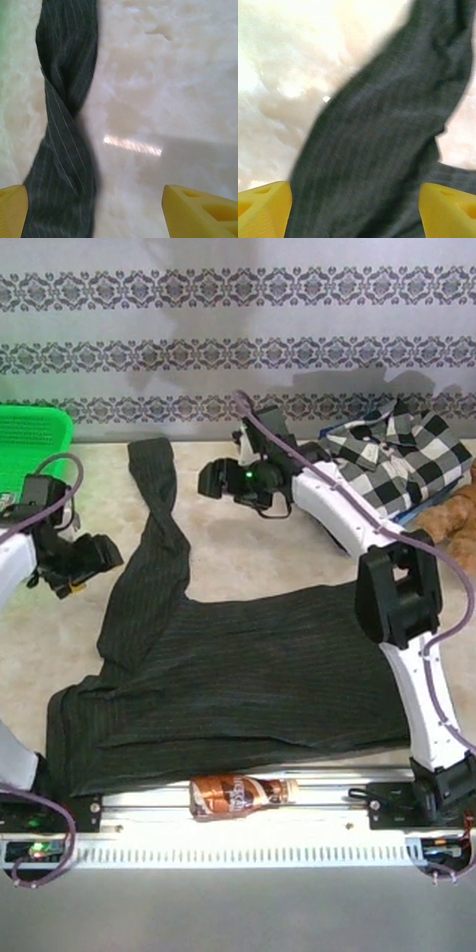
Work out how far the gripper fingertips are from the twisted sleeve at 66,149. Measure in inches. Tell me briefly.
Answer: The twisted sleeve at 66,149 lies roughly 5.3 in from the fingertips.
